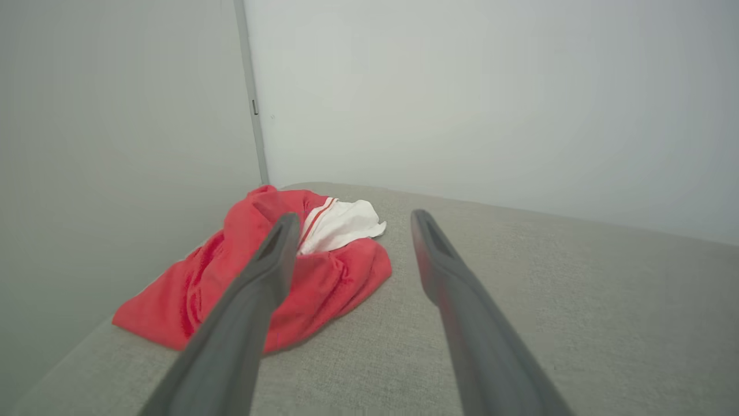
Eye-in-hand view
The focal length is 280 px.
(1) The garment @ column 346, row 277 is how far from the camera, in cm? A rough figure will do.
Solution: 27 centimetres
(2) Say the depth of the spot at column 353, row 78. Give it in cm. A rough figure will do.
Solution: 62 centimetres
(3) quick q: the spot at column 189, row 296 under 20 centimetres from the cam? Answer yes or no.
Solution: no
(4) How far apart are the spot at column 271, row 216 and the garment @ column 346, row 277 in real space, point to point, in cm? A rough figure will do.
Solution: 9 centimetres
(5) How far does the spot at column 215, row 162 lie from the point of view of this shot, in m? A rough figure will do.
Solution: 0.61 metres
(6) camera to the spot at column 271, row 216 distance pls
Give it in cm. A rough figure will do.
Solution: 24 centimetres
